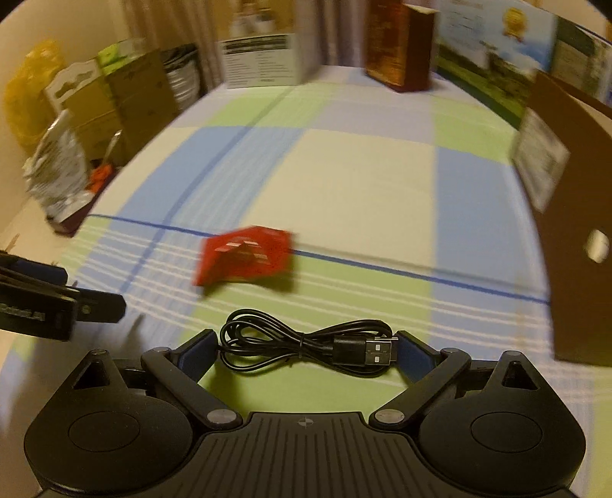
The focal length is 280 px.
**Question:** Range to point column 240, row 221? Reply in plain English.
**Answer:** The distance between the lens and point column 240, row 221 is 21.9 centimetres.

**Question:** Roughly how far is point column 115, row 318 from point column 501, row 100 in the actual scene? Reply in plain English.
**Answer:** Taking depth into account, point column 115, row 318 and point column 501, row 100 are 52.8 centimetres apart.

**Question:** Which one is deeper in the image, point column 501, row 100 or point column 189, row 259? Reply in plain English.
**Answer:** Of point column 189, row 259 and point column 501, row 100, the camera is farther from point column 501, row 100.

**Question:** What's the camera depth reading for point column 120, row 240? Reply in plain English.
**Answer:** Point column 120, row 240 lies at roughly 22.1 centimetres from the camera.

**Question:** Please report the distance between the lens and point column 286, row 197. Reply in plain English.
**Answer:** Point column 286, row 197 is at a depth of 23.2 centimetres.

